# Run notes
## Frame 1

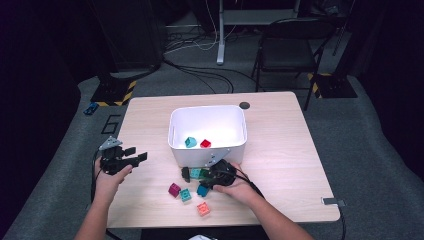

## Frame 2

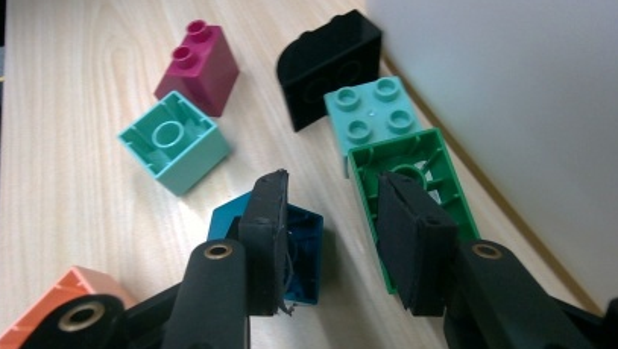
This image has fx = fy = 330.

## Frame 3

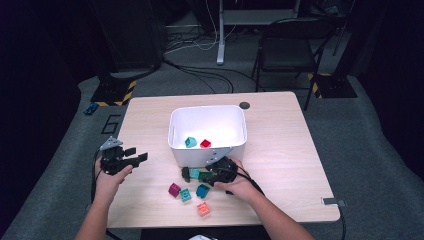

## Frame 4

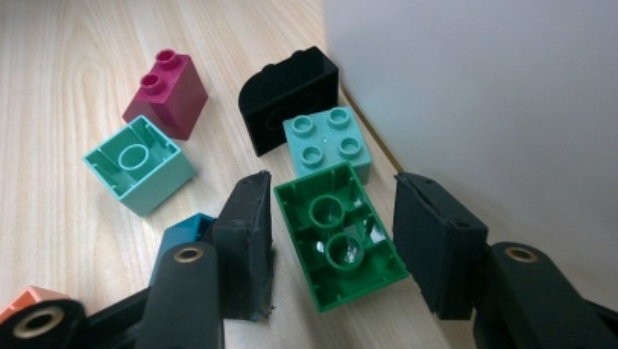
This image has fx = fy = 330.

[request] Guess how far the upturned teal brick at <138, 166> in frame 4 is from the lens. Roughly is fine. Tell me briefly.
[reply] Close to 137 millimeters.
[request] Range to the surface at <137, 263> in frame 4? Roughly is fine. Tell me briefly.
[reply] About 138 millimeters.
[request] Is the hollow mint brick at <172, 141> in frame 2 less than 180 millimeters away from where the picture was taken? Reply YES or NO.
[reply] YES.
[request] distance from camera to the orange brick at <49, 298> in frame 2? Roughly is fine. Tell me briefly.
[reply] 100 millimeters, roughly.
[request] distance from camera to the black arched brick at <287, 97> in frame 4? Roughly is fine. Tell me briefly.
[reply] I'd estimate 143 millimeters.
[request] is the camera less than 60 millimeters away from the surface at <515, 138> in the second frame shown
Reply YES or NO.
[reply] NO.
